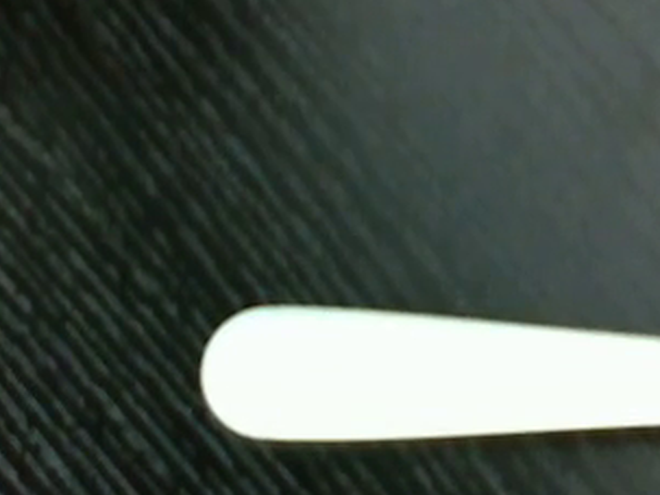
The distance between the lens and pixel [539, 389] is 22.1 cm.
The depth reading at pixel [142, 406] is 22.8 cm.
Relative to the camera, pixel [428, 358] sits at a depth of 22.2 cm.
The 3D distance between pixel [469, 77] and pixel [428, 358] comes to 5.8 cm.
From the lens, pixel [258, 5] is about 25.1 cm away.
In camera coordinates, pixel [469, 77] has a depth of 25.0 cm.
